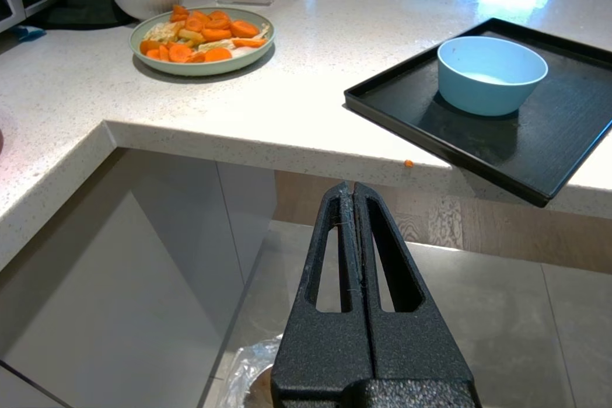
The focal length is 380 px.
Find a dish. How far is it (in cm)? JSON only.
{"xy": [490, 72], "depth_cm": 47.4}
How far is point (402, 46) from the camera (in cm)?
58.4
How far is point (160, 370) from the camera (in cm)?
68.9
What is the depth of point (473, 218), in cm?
143.8
